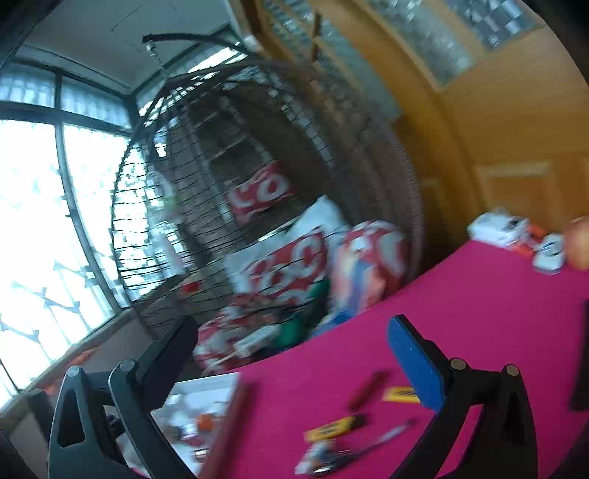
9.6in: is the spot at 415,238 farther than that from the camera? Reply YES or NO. YES
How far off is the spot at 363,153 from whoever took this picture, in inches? approximately 27.1in
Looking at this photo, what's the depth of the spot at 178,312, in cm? approximately 76.6cm
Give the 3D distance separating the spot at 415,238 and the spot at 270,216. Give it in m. approximately 0.767m
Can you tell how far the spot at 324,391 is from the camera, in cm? approximately 32.4cm
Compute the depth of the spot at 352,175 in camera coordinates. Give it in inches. approximately 33.2in
